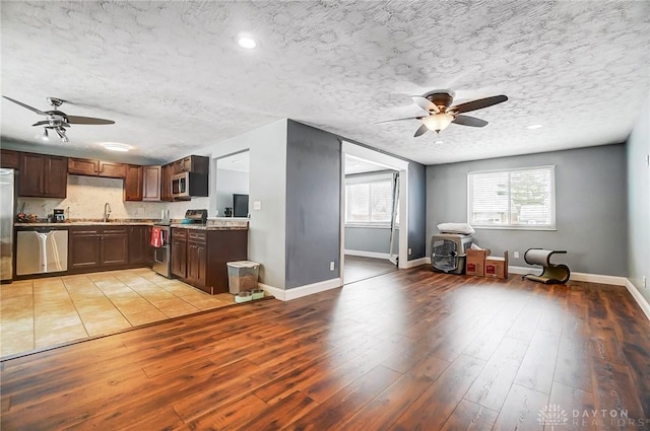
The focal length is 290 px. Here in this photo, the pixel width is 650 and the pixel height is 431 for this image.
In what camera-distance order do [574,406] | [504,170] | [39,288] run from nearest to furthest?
[574,406] → [39,288] → [504,170]

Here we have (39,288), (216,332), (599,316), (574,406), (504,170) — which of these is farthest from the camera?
(504,170)

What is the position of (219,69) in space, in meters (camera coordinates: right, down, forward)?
(-0.96, -1.34, 2.66)

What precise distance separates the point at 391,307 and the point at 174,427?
2.66m

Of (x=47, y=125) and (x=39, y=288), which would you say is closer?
(x=47, y=125)

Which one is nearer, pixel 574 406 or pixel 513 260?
pixel 574 406

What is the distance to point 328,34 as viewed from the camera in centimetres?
213

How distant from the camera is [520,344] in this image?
258 centimetres

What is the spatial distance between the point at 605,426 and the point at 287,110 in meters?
3.79

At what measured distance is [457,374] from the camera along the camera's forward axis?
2.06 metres

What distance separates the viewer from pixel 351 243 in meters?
8.71

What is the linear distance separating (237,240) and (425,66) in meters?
3.39

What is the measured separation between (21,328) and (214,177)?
353 cm

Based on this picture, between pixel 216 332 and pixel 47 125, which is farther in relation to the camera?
pixel 47 125

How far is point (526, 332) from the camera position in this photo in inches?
113

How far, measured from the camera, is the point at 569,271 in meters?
5.10

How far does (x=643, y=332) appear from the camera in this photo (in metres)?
2.85

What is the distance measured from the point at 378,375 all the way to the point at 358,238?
6.59 meters

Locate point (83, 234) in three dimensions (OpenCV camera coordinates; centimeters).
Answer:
(-465, 37, 559)

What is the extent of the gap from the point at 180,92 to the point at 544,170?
6550 mm

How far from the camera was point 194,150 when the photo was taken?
19.8 ft

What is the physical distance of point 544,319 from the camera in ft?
10.5

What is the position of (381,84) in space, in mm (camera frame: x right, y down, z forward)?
(570, -1324, 2930)
